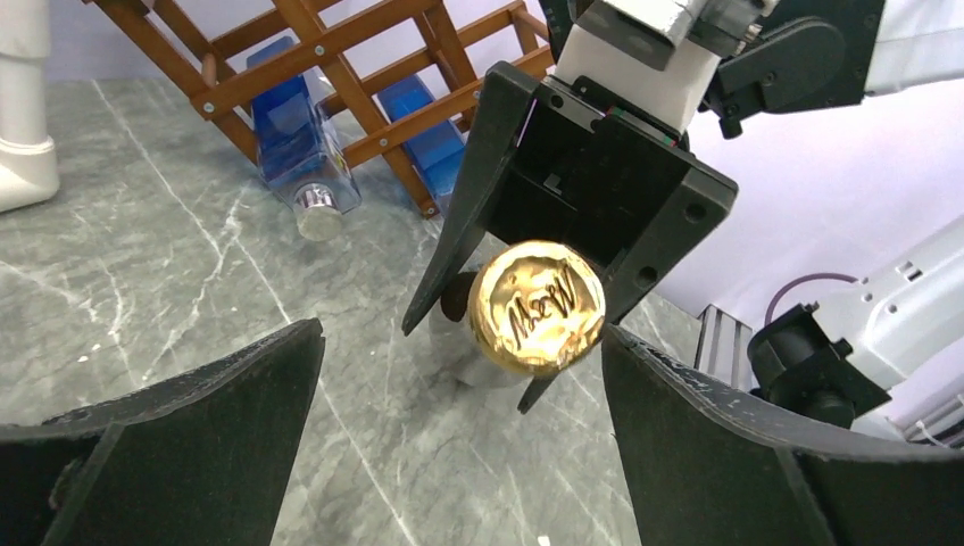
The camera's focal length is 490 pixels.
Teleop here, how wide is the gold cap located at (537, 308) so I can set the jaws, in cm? ~3.0 cm.
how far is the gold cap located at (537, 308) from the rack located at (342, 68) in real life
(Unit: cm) ~40.5 cm.
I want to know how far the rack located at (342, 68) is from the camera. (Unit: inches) ~17.2 in.
